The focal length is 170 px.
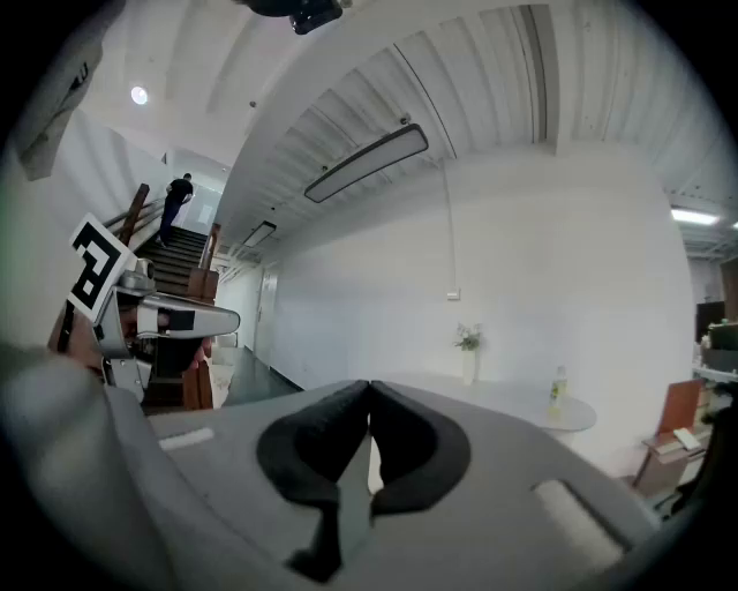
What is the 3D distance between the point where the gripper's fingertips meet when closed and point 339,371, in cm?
179.3

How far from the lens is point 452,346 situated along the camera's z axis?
109.5 cm

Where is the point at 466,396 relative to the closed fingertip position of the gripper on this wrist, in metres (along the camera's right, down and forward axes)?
(0.632, 0.597, 0.847)

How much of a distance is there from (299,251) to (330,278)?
1.115 metres

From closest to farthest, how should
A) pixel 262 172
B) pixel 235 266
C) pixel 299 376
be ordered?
pixel 262 172 < pixel 299 376 < pixel 235 266

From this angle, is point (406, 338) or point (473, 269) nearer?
point (473, 269)

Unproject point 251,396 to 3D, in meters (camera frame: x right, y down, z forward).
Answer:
(-1.590, 1.357, 1.901)

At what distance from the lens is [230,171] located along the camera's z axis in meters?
1.409

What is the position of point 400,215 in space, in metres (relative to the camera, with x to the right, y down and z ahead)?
(0.291, -0.760, 1.541)

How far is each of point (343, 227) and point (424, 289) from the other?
4.375 feet

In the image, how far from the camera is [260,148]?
1.038 metres

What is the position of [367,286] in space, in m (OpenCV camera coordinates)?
(-0.024, -0.087, 1.658)

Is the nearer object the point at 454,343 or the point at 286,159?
the point at 454,343

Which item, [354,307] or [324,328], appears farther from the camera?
[324,328]

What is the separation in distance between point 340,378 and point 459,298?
1.363 metres

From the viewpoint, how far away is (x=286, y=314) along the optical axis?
2663mm

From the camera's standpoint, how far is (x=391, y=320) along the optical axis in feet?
4.705

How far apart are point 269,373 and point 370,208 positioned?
121.03 inches

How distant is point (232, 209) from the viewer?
188.2cm

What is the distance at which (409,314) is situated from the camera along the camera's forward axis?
1337 mm

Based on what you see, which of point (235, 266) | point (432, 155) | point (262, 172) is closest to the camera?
point (432, 155)

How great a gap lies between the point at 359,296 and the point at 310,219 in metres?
1.765

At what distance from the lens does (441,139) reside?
110.9 cm

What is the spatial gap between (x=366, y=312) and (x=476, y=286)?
95.7cm

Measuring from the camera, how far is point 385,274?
154.5 cm

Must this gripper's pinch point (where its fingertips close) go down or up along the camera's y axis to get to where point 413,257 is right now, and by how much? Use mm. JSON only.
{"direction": "up", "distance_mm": 366}

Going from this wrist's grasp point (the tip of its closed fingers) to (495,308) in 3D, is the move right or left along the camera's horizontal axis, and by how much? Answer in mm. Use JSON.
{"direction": "right", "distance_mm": 800}
